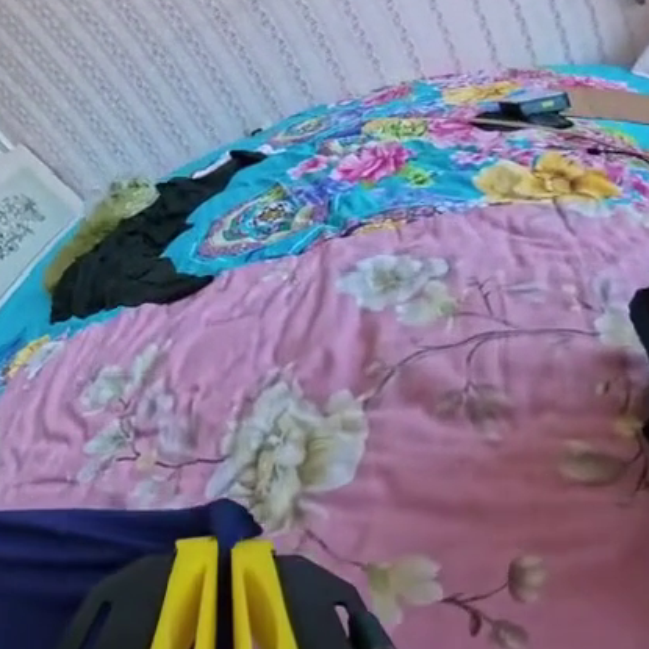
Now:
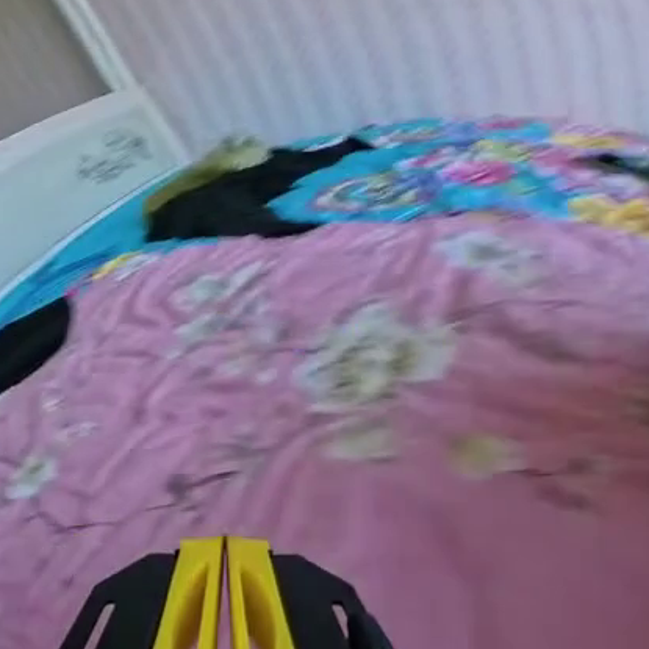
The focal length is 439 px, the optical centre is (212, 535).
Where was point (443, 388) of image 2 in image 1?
[358, 494]
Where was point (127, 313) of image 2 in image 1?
[39, 427]
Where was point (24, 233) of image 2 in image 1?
out of view
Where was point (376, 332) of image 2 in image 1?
[281, 422]
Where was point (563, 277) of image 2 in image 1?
[479, 298]
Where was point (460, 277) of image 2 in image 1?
[365, 325]
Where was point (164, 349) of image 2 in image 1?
[78, 472]
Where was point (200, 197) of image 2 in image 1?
[96, 260]
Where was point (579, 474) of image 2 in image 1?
[517, 585]
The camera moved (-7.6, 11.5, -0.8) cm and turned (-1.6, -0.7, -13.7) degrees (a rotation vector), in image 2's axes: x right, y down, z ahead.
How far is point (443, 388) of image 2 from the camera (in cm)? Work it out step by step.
Match in image 1: (358, 494)
Lens distortion: too large to triangulate
Depth by eye ≈ 34.1 cm
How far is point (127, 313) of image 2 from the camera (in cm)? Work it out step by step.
Match in image 1: (39, 427)
Lens distortion: too large to triangulate
Depth by eye ≈ 68.2 cm
